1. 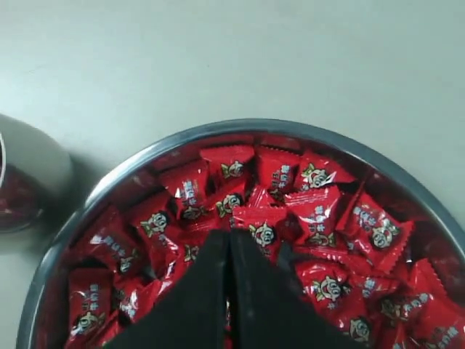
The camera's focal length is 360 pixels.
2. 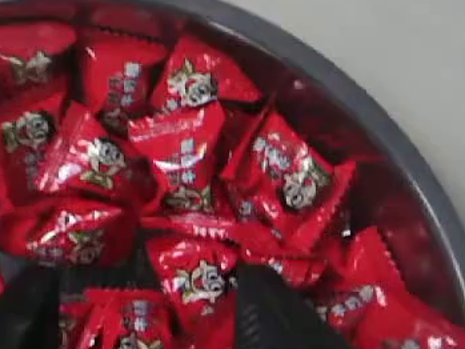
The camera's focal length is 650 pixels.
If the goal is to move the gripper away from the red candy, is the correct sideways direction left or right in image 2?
right
